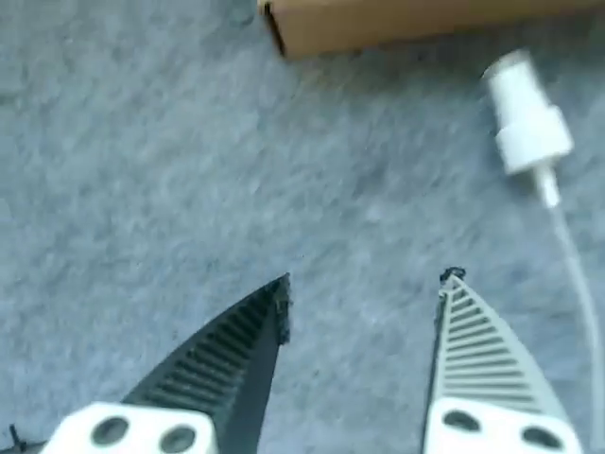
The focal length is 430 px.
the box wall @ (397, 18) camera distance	16.5cm.
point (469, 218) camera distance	17.7cm.
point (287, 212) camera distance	18.8cm.
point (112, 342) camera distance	19.6cm.
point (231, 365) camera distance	9.6cm.
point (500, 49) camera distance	17.8cm.
